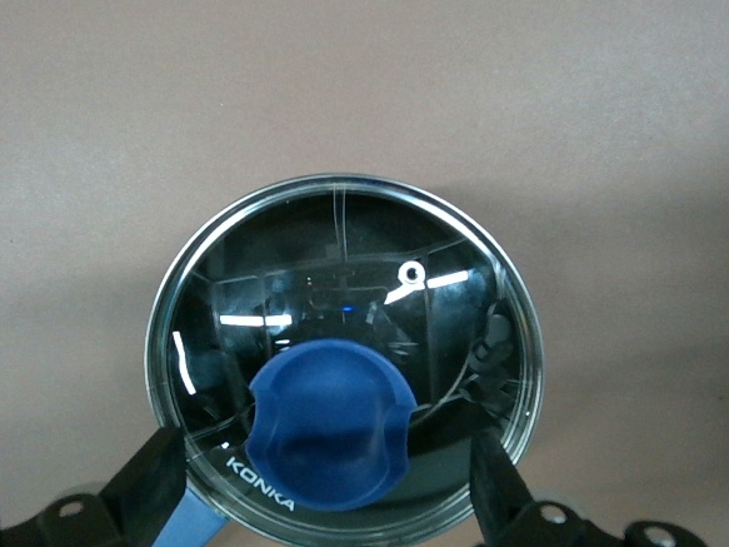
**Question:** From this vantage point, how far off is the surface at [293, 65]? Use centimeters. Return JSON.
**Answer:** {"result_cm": 27.1}

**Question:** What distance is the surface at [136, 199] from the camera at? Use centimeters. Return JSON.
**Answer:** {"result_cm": 28.5}

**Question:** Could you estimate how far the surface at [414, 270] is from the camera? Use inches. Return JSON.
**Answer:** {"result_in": 7.5}

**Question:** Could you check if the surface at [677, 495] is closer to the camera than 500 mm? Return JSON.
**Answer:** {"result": true}

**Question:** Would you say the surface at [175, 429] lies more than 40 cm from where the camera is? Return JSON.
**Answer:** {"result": false}

